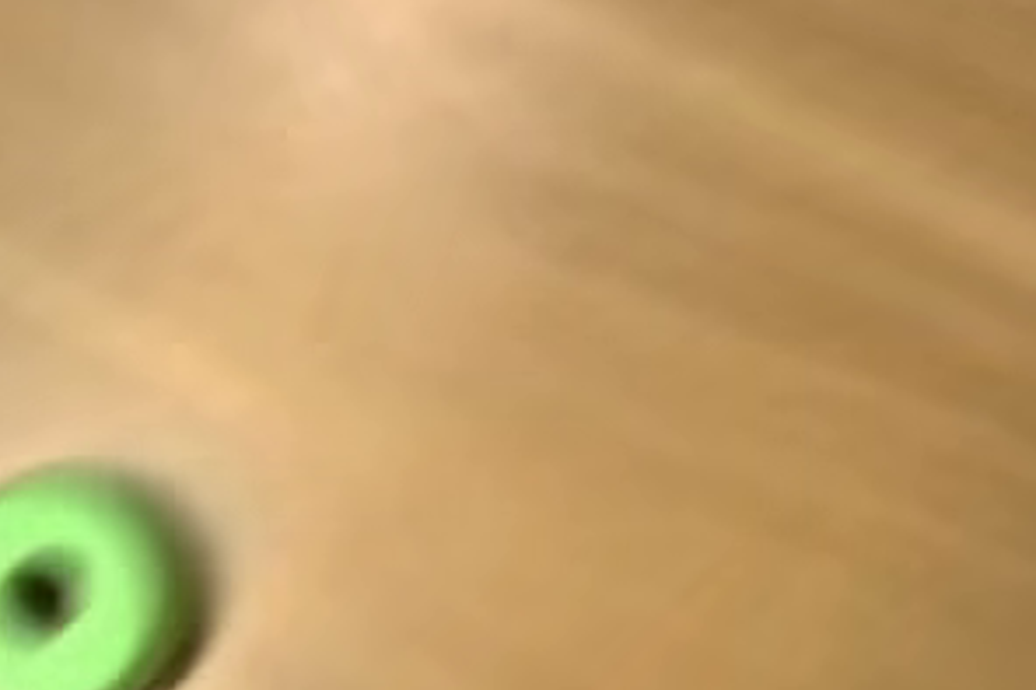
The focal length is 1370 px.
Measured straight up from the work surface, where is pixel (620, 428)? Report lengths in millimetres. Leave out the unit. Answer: 0
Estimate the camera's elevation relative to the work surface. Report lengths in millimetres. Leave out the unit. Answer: 289
